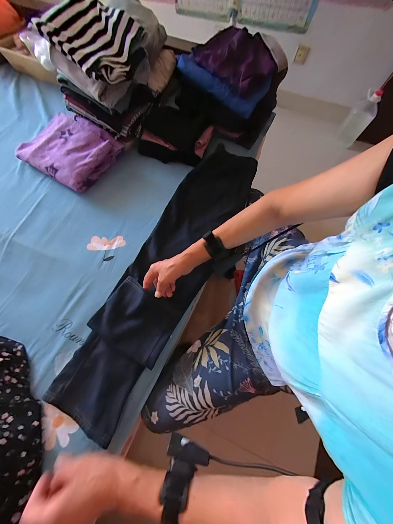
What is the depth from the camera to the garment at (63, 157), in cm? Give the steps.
Edge pixels: (15, 154), (123, 145)
Actual span across the line of sight ≈ 38.1 cm
Apparent span = √((123 - 15)² + (154 - 145)²) = 108 px
Focal length ≈ 180 px
Distance = focal length × actual span / apparent span = 180 × 38.1 / 108 = 63.5 cm
